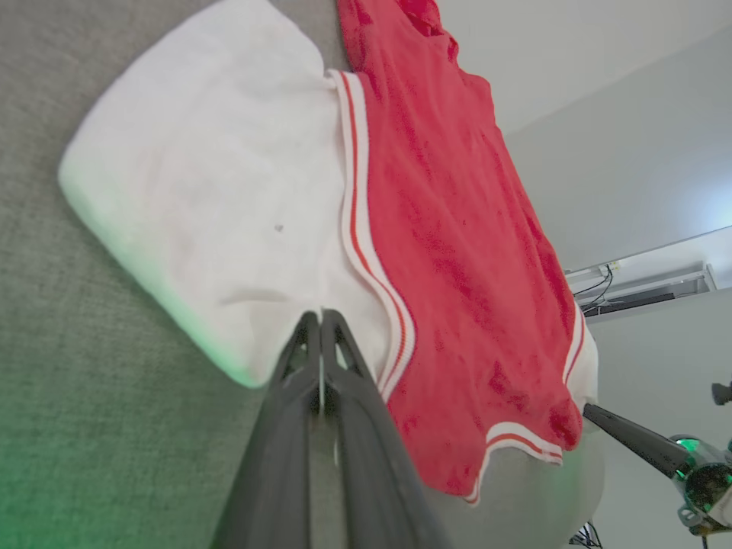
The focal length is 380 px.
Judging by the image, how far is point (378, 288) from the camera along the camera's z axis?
155 mm

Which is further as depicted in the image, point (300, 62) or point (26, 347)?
point (300, 62)

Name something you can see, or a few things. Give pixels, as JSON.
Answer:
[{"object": "sleeve", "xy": [216, 191]}, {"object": "pale wall", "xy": [634, 114]}]

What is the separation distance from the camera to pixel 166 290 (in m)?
0.09

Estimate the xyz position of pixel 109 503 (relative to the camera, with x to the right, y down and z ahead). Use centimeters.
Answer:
(-6.1, 5.5, 8.3)

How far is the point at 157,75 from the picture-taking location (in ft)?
0.34

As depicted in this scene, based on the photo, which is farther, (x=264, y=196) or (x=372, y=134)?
(x=372, y=134)

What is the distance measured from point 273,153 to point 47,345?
3.57 inches

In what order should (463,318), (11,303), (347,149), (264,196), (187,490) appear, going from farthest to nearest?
(463,318) > (347,149) > (264,196) > (187,490) > (11,303)

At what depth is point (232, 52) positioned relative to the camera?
123 millimetres

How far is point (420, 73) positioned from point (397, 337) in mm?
175

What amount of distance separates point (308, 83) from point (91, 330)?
0.12 m

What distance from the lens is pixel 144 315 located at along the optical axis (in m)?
0.09

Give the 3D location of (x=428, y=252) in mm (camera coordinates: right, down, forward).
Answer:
(32, -11, 200)

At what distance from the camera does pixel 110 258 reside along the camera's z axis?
88 mm

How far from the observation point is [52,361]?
0.251 feet

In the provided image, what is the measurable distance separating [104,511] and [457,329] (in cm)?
16.5

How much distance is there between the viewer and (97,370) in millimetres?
83
